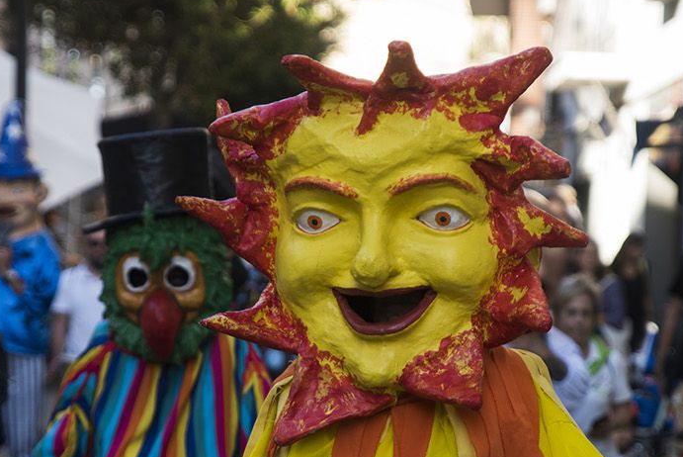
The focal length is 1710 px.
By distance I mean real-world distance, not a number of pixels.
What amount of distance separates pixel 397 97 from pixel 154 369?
58.6 inches

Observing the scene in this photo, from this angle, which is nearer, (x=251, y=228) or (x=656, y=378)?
(x=251, y=228)

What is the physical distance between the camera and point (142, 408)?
14.9 feet

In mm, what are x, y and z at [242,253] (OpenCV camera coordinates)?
(-210, 54, 3634)

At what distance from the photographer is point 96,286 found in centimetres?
850

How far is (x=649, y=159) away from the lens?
2152 centimetres

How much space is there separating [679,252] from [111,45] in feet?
25.5

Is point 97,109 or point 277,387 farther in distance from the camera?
point 97,109

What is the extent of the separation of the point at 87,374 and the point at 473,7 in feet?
123

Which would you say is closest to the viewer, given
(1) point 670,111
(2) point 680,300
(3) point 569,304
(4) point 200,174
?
(4) point 200,174

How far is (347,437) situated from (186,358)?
4.28ft

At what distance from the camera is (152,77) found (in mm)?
22290

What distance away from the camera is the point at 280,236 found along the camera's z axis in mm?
3478

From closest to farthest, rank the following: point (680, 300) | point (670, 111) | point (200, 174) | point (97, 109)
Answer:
1. point (200, 174)
2. point (680, 300)
3. point (97, 109)
4. point (670, 111)

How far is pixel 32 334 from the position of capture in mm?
7773

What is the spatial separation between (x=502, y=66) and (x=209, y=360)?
154cm

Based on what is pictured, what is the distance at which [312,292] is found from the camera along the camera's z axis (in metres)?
3.39

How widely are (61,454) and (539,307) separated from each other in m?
1.61

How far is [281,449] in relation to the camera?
339 cm

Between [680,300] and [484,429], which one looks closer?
[484,429]

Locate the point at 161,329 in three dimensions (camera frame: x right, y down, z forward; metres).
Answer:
(-0.47, 0.27, 4.49)

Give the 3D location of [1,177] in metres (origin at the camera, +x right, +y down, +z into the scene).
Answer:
(-1.64, -0.24, 8.30)

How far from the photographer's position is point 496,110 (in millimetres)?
3429
